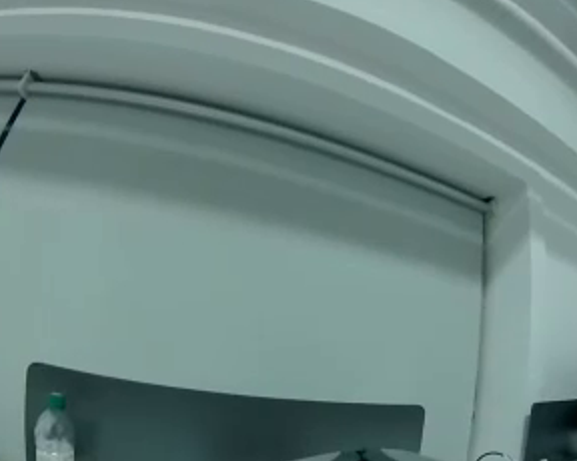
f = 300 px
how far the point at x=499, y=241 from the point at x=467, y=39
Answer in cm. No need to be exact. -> Straight line: 81 centimetres.
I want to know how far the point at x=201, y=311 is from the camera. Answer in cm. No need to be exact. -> Depth: 82 centimetres.
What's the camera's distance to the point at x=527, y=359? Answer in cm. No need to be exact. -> I'd estimate 71 centimetres.
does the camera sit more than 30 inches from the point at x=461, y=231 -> Yes
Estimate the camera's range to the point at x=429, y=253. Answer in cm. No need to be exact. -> 100 centimetres from the camera.
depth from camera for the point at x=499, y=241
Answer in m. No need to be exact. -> About 1.00 metres.
